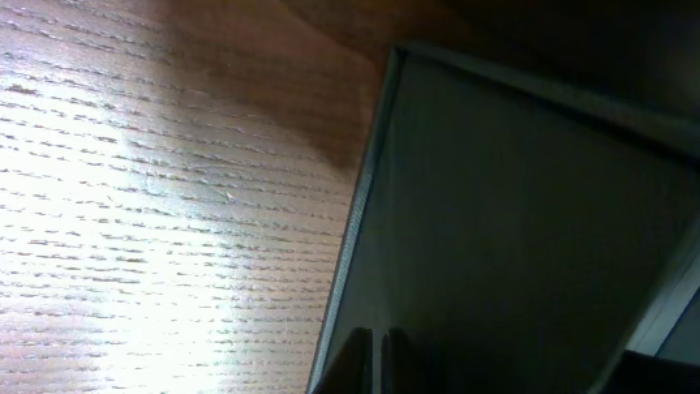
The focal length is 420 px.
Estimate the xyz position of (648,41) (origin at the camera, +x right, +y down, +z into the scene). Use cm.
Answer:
(9.6, -5.0, 13.0)

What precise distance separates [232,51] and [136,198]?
0.043 meters

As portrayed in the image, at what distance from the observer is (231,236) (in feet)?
0.391

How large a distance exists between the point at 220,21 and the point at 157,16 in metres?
0.013

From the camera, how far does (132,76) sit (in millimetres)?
94

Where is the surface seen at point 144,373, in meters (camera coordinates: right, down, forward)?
(-0.063, 0.054, 0.132)

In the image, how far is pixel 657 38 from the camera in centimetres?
13.0

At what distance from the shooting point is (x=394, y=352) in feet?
0.255

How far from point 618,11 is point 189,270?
0.147 meters

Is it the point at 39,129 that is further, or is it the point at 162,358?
the point at 162,358

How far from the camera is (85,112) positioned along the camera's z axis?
0.311ft

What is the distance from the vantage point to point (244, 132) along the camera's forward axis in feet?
0.351

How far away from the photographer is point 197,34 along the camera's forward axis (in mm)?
94

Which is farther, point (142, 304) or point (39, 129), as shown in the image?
point (142, 304)

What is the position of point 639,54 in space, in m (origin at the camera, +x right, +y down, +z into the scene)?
(0.094, -0.046, 0.131)

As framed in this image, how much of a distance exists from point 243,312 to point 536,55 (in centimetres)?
11.7

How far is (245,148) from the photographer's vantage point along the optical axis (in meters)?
0.109

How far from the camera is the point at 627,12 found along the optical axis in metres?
0.123

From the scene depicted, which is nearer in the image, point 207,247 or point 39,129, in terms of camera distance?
point 39,129

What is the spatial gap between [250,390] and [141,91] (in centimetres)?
10.5

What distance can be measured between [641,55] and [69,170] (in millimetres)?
167
